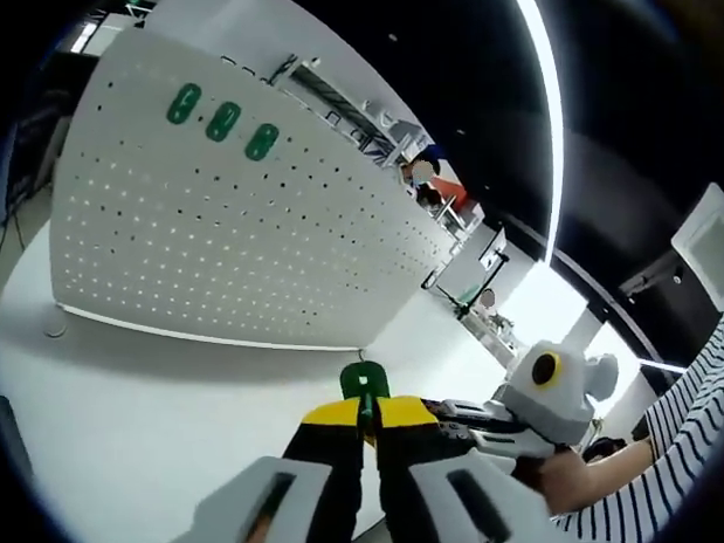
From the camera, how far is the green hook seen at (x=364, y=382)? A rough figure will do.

Close to 5 in.

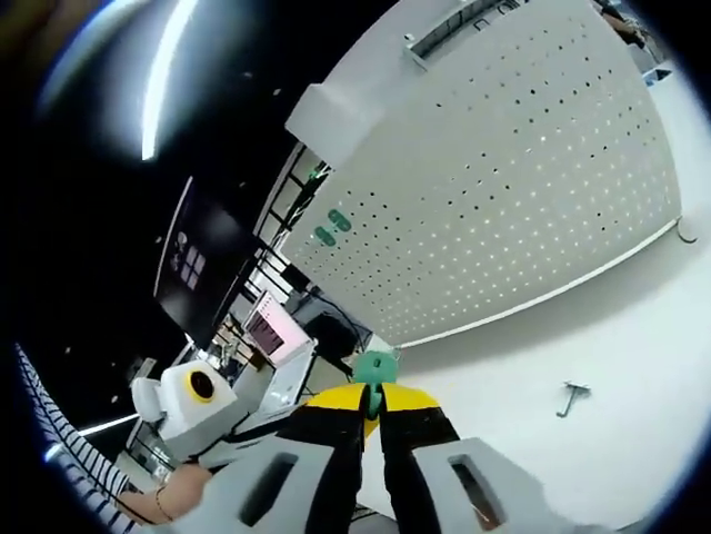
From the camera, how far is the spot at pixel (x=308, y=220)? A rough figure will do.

Close to 16 in.

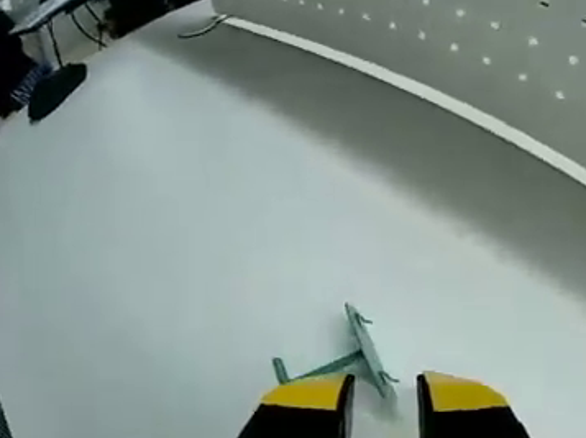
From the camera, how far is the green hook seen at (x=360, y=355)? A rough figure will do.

Close to 5 in.

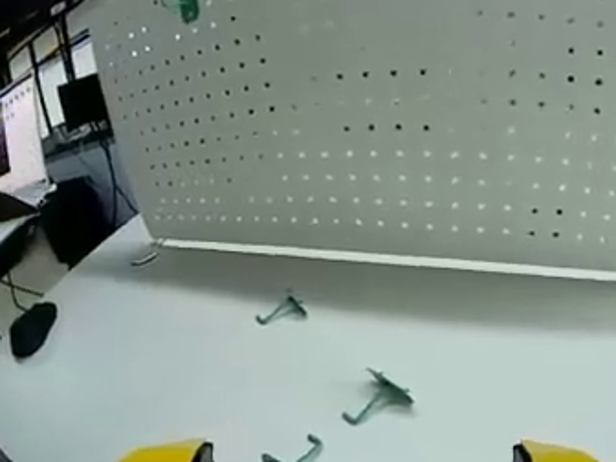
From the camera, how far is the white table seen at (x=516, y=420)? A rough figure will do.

Close to 9 in.

